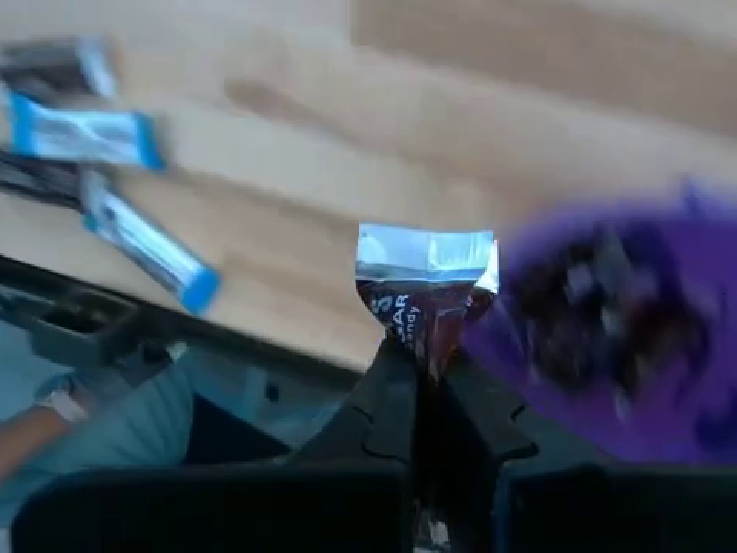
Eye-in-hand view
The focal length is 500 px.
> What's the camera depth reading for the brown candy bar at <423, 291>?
about 91 millimetres
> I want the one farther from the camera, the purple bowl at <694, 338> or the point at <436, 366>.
the purple bowl at <694, 338>
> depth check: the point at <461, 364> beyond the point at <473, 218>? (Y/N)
N
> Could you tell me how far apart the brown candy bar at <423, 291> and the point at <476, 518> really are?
about 39 millimetres
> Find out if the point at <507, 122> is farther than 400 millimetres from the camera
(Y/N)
N
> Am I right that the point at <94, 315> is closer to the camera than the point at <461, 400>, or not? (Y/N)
N
